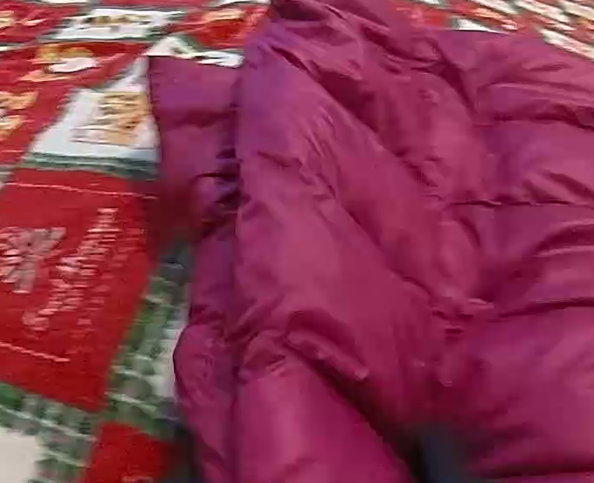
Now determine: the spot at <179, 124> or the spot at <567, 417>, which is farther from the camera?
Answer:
the spot at <179, 124>
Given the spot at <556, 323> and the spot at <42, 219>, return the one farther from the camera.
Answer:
the spot at <42, 219>
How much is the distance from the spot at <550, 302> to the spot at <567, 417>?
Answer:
3.4 centimetres
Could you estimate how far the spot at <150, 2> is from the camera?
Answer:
39.8 centimetres
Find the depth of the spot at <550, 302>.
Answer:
12.6 centimetres
